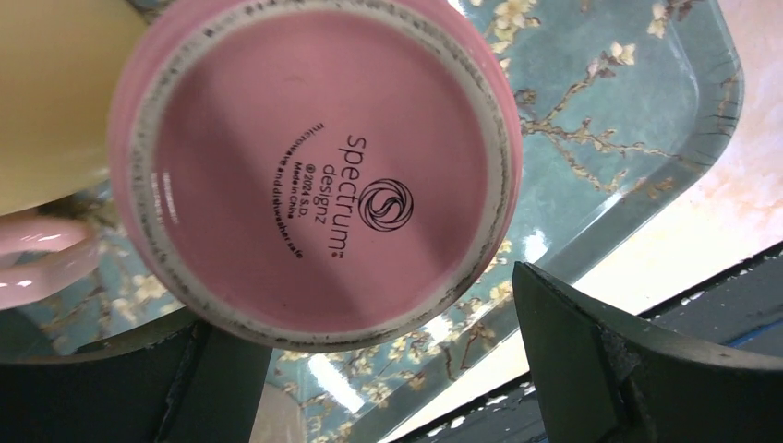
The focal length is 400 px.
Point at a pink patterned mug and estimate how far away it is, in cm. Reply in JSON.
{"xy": [317, 138], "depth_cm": 7.8}
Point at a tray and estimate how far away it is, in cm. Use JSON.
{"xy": [620, 66], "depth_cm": 20.5}
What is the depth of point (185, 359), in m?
0.081
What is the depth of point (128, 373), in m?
0.063
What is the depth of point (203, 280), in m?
0.081
